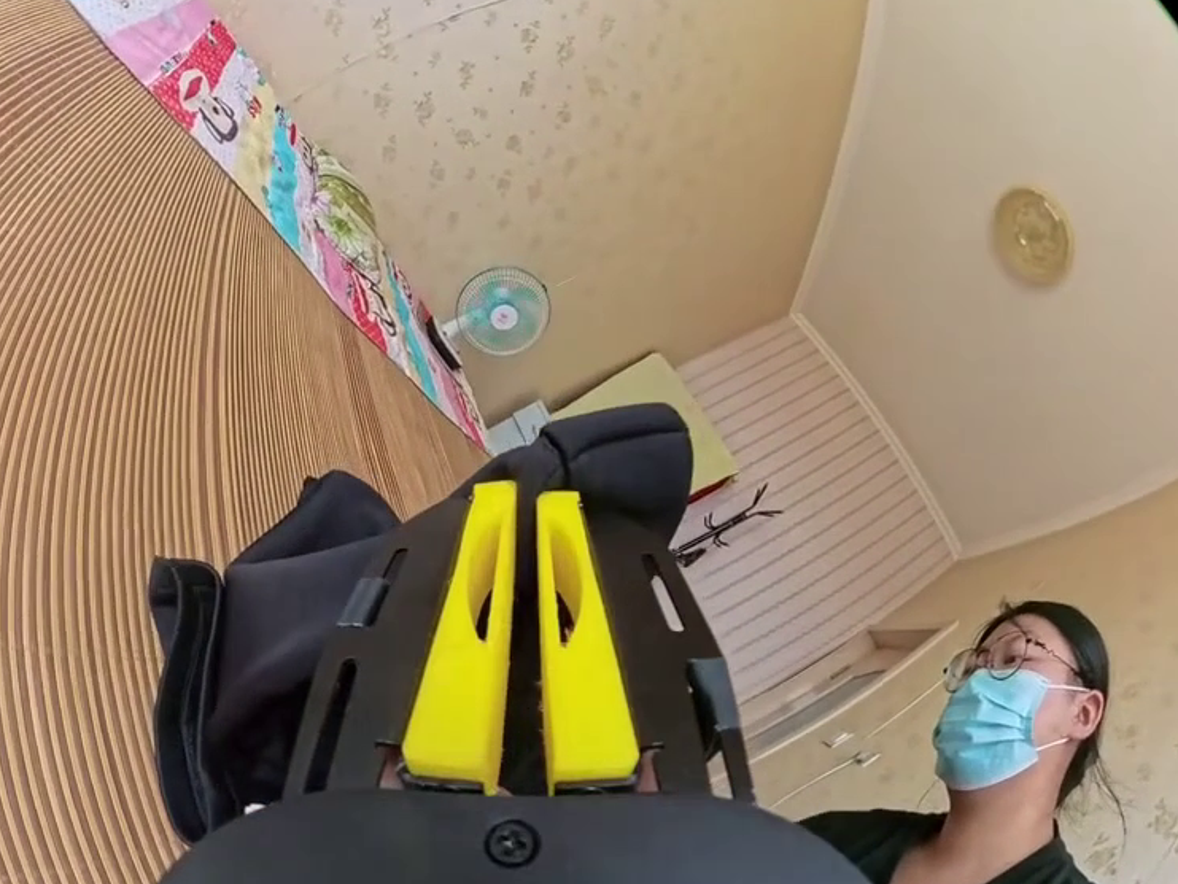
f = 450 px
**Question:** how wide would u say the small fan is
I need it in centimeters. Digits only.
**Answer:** 39

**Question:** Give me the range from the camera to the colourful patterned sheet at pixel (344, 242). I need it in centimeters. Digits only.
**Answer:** 112

